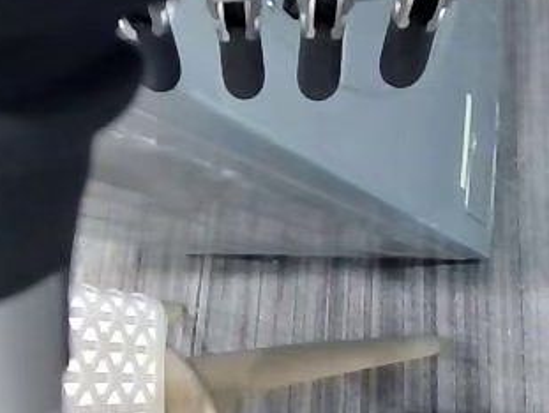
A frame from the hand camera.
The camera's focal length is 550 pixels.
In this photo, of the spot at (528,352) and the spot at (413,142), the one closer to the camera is the spot at (413,142).
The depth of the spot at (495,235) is 63.2 centimetres.
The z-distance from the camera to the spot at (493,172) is 64.1 centimetres.
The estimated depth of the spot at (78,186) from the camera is 6.6 centimetres.
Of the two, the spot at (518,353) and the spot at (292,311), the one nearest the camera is the spot at (518,353).
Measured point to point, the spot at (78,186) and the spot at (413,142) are 42.7 centimetres apart.
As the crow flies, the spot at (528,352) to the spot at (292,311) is 30.6 centimetres.
